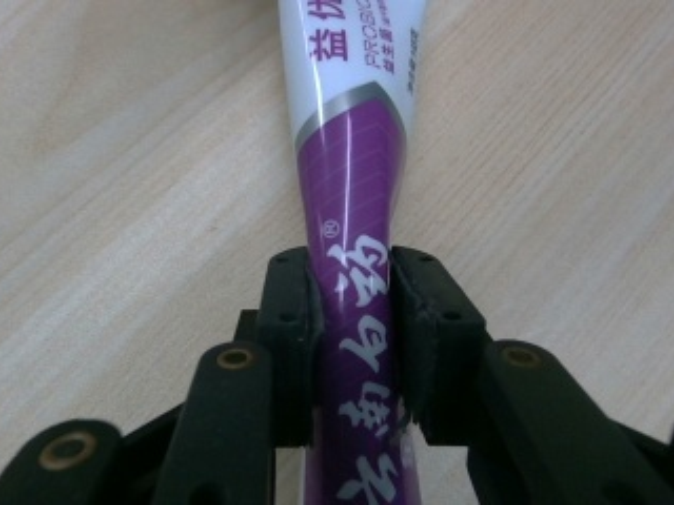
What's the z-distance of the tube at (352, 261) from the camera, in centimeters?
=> 8.5 cm.
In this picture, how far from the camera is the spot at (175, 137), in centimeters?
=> 12.1 cm.
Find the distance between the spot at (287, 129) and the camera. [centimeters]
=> 12.5 cm.
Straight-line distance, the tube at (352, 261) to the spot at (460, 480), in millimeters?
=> 62 mm.
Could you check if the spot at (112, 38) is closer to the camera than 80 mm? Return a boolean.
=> False
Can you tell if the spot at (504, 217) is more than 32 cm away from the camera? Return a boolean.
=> False
